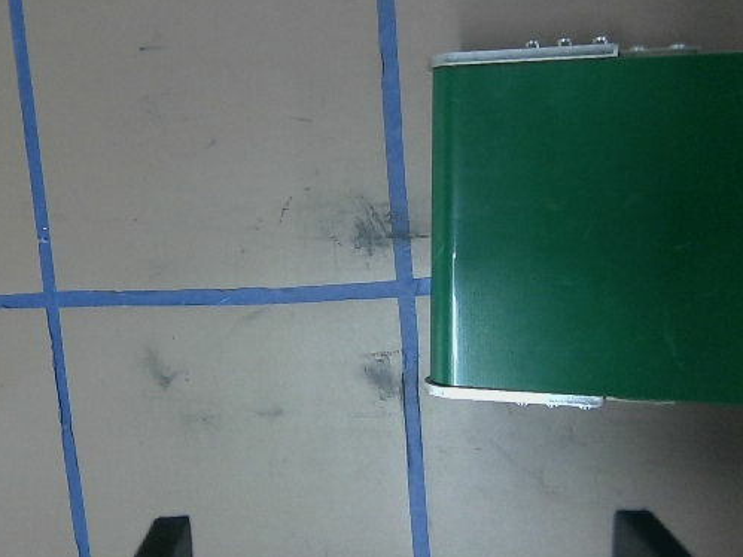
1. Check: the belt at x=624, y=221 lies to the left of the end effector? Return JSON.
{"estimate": false}
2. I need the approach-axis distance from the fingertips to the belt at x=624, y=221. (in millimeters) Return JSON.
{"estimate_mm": 150}
